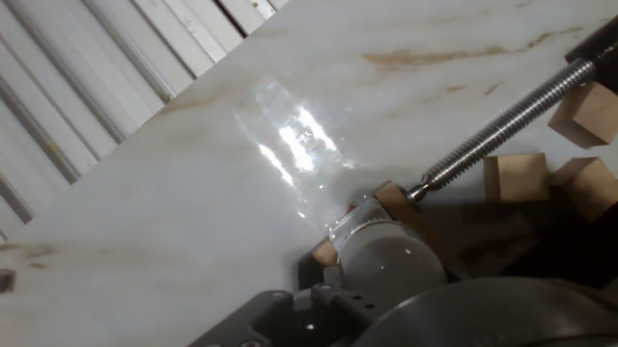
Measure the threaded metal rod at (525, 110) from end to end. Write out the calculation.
Actual size ≈ 14.4 cm
Opposite edges: (408, 195), (593, 62)
Size in the image = √((593 − 408)² + (195 − 62)²) = 228 px
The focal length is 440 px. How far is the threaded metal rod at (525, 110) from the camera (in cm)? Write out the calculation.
Distance from the camera = focal length × actual size ÷ size in the image = 440 × 14.4 ÷ 228 = 27.8 cm
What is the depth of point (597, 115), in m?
0.271
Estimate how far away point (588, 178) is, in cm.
27.1
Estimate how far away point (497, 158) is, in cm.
27.7
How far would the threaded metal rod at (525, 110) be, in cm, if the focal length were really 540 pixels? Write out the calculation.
Distance from the camera = focal length × actual size ÷ size in the image = 540 × 14.4 ÷ 228 = 34.1 cm
